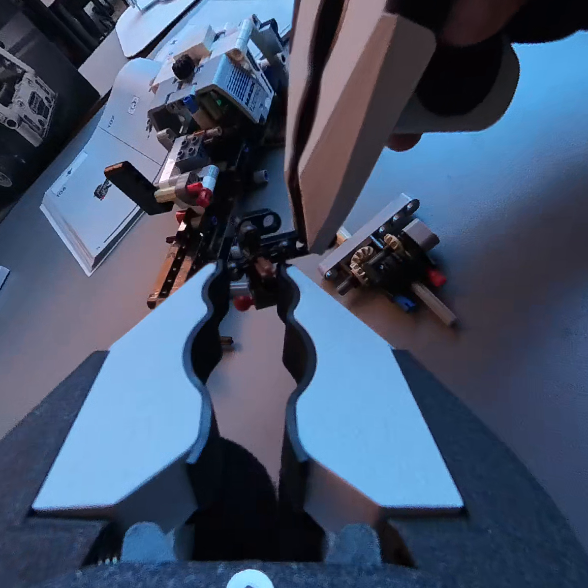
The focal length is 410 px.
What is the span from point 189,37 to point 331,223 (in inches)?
7.71

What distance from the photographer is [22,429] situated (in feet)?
0.230

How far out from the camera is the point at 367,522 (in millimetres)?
64

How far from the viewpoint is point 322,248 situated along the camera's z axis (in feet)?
0.447

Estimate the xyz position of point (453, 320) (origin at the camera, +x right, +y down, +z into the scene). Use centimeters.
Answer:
(6.1, 1.1, 16.6)

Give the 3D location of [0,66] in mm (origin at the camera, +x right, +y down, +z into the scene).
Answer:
(-304, -232, 405)

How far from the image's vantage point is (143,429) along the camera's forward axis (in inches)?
2.86

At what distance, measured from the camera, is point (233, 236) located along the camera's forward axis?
244 millimetres

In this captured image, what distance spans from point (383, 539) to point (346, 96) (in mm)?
98

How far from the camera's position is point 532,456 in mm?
138

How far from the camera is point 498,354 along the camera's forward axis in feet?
0.517

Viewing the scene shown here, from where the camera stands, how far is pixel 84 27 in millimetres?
1434

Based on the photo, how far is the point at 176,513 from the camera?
0.067 m

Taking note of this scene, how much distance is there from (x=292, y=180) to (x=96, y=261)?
0.780 feet

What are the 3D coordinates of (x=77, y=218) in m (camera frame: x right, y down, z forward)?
(-0.199, -0.067, 0.359)

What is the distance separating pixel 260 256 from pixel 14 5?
472 mm
